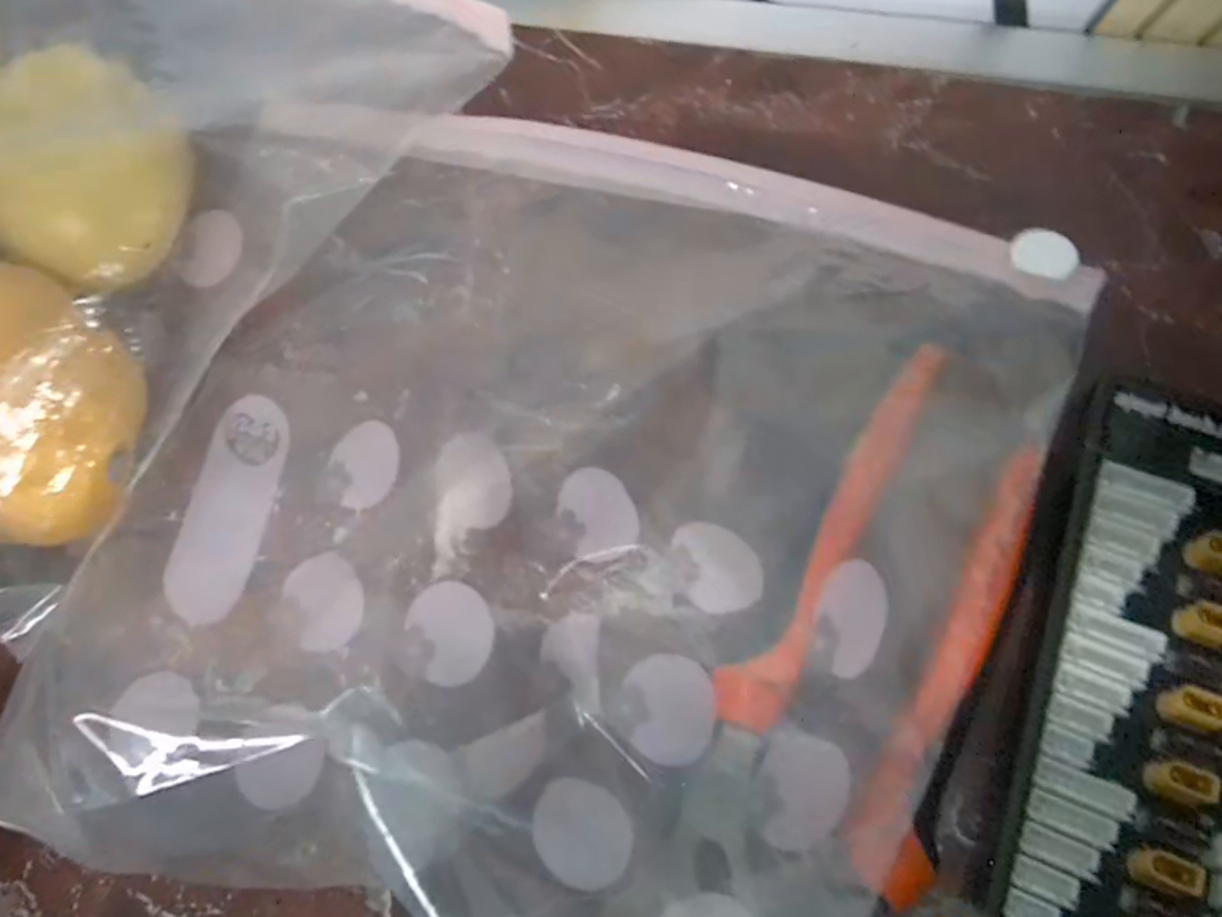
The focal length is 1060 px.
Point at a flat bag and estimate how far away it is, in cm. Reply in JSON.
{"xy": [525, 492], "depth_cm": 30.2}
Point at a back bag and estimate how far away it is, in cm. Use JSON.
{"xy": [248, 81], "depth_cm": 31.5}
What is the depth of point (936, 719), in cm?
24.5
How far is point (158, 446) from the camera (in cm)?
29.5
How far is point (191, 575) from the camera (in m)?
0.309
